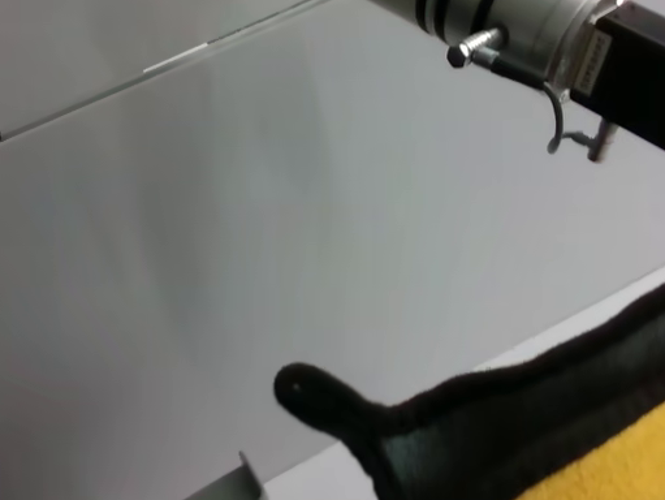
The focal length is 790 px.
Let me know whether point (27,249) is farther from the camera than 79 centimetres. no
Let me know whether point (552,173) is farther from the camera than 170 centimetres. no
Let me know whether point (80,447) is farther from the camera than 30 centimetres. yes
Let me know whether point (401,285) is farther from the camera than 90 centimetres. no
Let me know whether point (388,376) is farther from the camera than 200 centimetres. no
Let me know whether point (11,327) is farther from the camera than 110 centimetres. no
